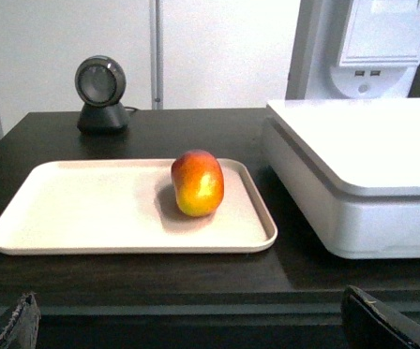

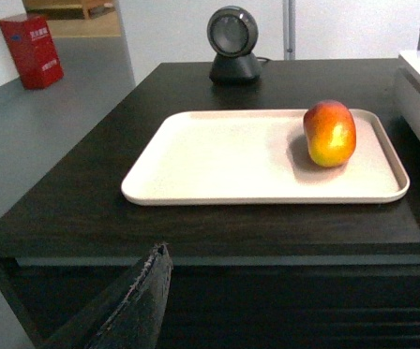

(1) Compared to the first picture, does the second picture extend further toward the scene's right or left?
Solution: left
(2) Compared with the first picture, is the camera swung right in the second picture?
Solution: no
